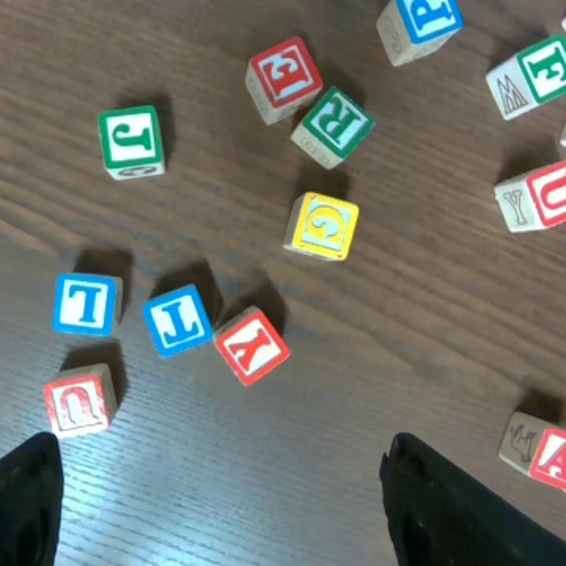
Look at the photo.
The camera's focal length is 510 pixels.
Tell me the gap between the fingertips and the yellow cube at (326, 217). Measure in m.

Around 0.193 m to the yellow cube at (326, 217).

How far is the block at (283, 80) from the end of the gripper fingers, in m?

About 0.221 m from the block at (283, 80).

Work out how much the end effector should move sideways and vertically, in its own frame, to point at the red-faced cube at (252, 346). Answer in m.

Go 0.018 m right and 0.076 m down.

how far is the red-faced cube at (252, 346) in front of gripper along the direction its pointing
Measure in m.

About 0.155 m.

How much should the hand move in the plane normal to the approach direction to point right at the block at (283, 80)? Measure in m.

Shift 0.033 m right and 0.050 m up.

